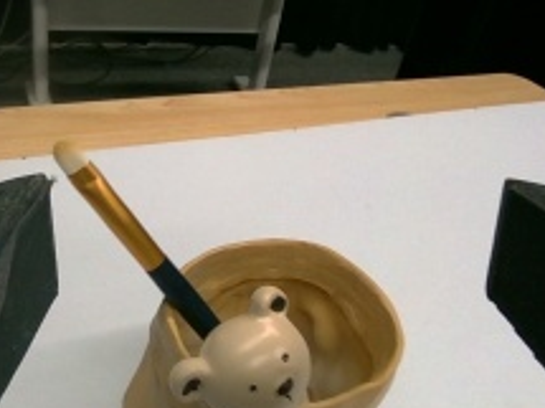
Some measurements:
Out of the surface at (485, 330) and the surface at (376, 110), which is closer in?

the surface at (485, 330)

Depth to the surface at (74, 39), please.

74.5 in

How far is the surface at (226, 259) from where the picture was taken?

7.5 in

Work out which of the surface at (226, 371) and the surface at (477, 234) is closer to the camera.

the surface at (226, 371)

